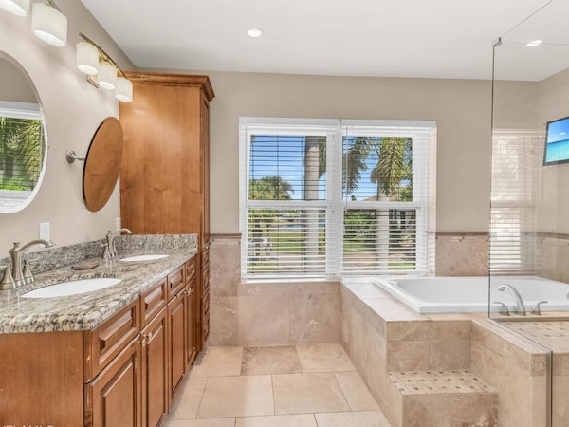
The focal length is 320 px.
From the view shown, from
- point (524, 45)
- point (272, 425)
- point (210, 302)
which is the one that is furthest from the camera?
point (210, 302)

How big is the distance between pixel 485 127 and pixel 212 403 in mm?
3408

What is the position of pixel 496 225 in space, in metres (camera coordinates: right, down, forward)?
(1.61, 0.09, 2.43)

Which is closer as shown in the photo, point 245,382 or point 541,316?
point 541,316

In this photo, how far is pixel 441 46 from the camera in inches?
100

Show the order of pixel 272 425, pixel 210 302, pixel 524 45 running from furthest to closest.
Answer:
pixel 210 302 > pixel 524 45 > pixel 272 425

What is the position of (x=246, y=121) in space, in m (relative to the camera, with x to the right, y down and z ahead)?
(-0.36, -0.86, 3.01)

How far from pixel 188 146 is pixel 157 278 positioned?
1296mm

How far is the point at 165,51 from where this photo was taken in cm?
264

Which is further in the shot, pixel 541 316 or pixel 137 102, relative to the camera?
pixel 137 102

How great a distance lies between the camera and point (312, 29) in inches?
91.1

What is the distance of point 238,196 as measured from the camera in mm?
3026

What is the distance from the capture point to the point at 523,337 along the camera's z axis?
1757mm

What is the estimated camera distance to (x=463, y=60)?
277 centimetres

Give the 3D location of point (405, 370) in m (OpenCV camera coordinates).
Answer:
(0.74, 0.96, 1.94)

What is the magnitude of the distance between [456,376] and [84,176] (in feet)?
8.54

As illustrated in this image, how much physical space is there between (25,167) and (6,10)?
0.66 meters

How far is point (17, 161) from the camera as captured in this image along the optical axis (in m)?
1.48

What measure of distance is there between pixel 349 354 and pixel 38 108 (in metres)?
2.73

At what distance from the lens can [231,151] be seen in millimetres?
3013

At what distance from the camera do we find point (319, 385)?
91.1 inches

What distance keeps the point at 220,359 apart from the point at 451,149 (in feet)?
9.58

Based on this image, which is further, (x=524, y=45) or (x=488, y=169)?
(x=488, y=169)
